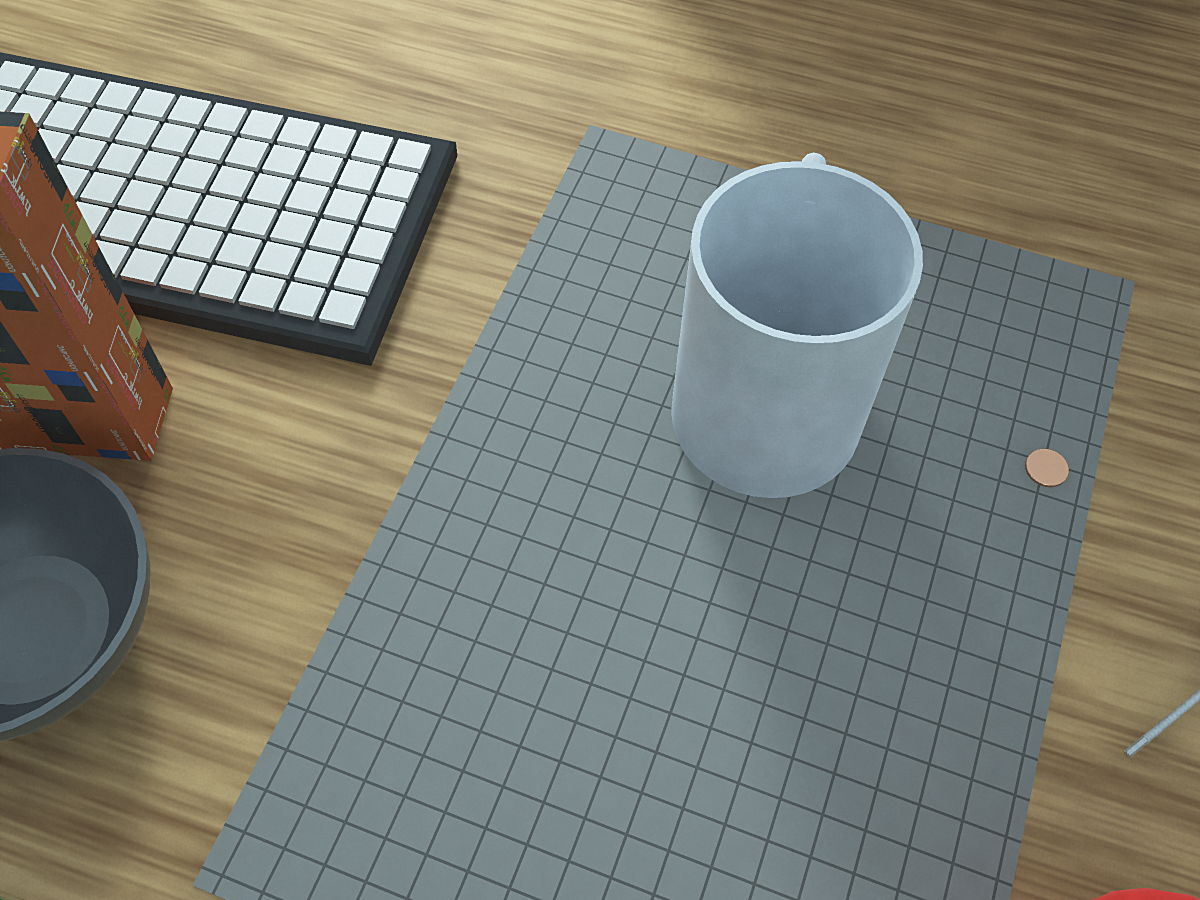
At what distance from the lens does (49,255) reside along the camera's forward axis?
0.429 meters

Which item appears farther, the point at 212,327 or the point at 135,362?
the point at 212,327

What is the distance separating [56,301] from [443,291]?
0.617ft

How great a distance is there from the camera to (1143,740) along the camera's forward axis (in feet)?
1.545

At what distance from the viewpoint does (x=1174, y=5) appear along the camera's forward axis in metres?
0.686

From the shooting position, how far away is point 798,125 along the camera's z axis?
2.091 feet

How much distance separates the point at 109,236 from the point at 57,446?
10.7 centimetres

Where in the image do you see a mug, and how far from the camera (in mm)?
(798, 281), 527 mm

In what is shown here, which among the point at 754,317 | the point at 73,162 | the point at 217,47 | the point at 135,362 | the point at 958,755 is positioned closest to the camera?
the point at 958,755

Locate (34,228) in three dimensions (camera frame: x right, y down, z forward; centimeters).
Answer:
(-19.0, -7.4, 41.7)

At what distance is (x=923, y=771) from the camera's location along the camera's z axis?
471 millimetres

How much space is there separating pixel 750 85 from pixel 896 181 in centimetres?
9.5

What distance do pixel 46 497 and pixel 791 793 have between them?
0.315 meters

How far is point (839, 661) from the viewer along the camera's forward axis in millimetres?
492

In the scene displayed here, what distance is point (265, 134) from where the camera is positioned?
60.7cm

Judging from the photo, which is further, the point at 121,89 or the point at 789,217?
the point at 121,89

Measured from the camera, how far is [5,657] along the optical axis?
485mm

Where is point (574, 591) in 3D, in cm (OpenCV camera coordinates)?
(-1.0, 5.7, 50.6)
